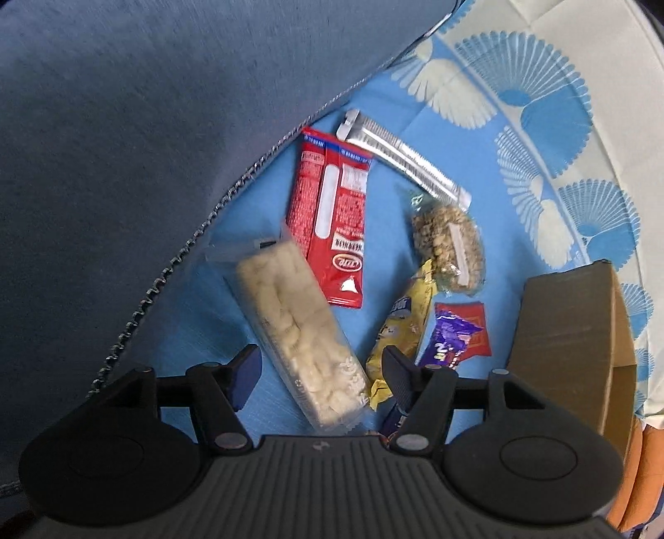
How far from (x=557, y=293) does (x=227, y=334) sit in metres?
0.359

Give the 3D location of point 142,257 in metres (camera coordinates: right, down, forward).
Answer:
(-0.065, -0.007, 0.097)

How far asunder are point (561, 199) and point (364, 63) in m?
0.470

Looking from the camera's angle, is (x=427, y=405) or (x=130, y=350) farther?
(x=130, y=350)

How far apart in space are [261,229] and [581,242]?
0.624 meters

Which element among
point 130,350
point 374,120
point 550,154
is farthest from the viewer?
point 550,154

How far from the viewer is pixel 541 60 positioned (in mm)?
286

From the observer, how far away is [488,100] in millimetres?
381

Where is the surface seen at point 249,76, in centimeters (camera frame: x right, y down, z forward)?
(-2.3, -6.3, 8.0)

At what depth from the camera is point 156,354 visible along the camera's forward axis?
0.507ft

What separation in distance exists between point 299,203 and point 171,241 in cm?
11.1

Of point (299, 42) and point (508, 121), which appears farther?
point (508, 121)

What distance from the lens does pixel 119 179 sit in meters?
0.060

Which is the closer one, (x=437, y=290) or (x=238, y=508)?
(x=238, y=508)

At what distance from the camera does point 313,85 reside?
0.135 metres

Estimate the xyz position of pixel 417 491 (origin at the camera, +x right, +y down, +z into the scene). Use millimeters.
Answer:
(17, 40, 45)

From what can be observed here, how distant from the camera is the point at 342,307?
0.216 meters

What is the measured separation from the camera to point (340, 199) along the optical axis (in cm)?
22.2

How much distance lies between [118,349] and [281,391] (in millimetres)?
104

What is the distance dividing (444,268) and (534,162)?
0.365 metres

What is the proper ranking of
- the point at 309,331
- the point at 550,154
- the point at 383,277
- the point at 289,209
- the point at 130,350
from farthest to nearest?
1. the point at 550,154
2. the point at 383,277
3. the point at 289,209
4. the point at 309,331
5. the point at 130,350

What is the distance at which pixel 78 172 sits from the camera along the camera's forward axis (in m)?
0.046

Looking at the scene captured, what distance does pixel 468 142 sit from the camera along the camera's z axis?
1.193 feet
